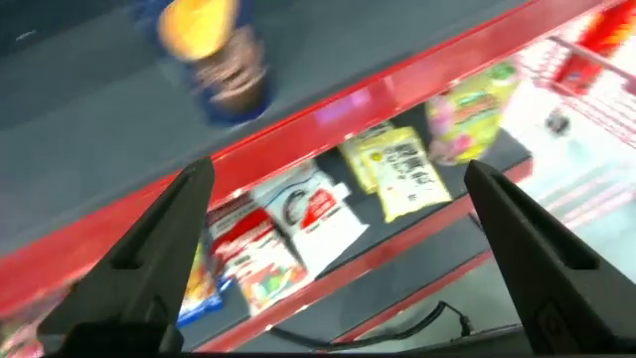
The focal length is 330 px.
* **which farther the point at column 217, row 72 vs the point at column 611, row 177:** The point at column 611, row 177.
* **which farther the point at column 466, row 66 vs the point at column 461, row 280:** The point at column 461, row 280.
* **which farther the point at column 440, row 177 vs the point at column 569, row 256:** The point at column 440, row 177.
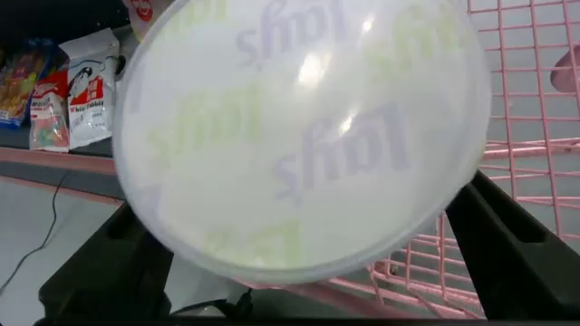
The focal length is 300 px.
* **which farther the point at column 103, row 113 vs the point at column 16, row 156:** The point at column 16, row 156.
* **which farther the point at column 85, row 233 vs the point at column 14, row 151:** The point at column 85, row 233.
* **which farther the point at column 69, row 229 vs the point at column 30, row 153:** The point at column 69, row 229.
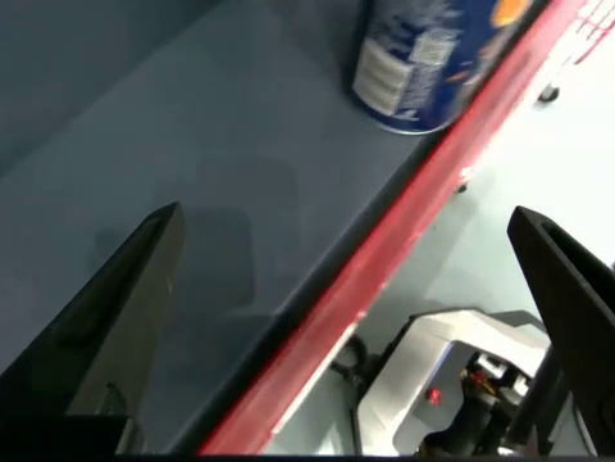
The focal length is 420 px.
* **which farther the point at column 404, row 289 vs the point at column 50, row 189:** The point at column 404, row 289.
* **which farther the point at column 98, row 404 vs the point at column 586, row 213:** The point at column 586, row 213.
* **which farther the point at column 338, row 75 vs the point at column 405, row 412:** The point at column 405, row 412.
